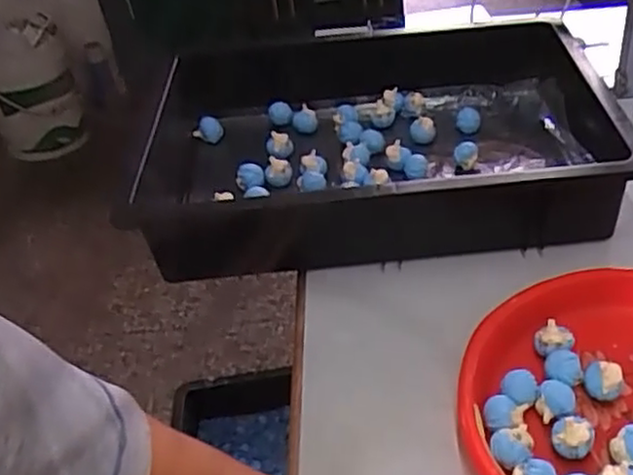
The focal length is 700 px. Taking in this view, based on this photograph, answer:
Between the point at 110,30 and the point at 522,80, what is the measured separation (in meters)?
1.65

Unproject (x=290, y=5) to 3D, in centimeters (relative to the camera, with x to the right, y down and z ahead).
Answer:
(-7.0, -66.9, 202.7)

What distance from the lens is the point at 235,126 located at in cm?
81.4

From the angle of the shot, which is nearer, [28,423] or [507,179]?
[28,423]

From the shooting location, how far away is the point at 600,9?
1043 mm

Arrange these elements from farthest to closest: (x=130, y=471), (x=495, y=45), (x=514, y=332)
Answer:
(x=495, y=45) → (x=514, y=332) → (x=130, y=471)

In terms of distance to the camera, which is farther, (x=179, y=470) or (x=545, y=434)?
(x=545, y=434)

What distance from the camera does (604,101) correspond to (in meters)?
0.63

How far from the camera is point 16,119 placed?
6.802 feet

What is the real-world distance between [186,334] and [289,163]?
94.6 centimetres

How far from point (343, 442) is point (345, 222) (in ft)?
0.59

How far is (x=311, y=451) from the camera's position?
1.611 feet

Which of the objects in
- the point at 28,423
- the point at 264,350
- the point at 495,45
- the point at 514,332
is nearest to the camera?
the point at 28,423

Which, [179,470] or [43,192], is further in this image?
[43,192]

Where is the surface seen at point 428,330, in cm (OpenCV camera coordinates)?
(9.2, 7.6, 56.2)

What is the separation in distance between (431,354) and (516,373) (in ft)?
0.25

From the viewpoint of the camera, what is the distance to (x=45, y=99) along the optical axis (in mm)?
1970

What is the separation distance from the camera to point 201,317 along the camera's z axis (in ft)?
5.27

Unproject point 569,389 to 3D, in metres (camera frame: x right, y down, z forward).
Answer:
(0.179, 0.108, 0.475)

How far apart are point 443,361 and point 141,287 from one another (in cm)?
125.8

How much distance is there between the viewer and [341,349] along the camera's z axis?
0.56 m

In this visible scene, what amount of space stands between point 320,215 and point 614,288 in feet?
0.81

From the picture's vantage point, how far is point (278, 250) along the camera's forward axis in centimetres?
59.9
